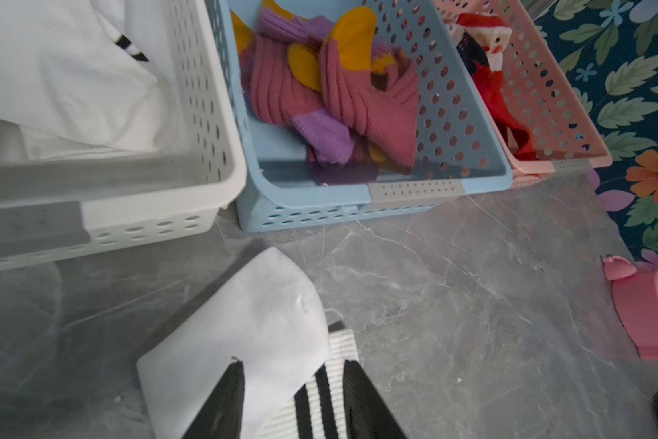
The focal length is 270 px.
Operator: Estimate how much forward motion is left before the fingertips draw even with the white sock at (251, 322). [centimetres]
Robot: About 6.8 cm, forward only.
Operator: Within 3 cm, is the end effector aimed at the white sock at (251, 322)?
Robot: No.
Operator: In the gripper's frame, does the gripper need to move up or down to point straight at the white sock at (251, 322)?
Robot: Move down.
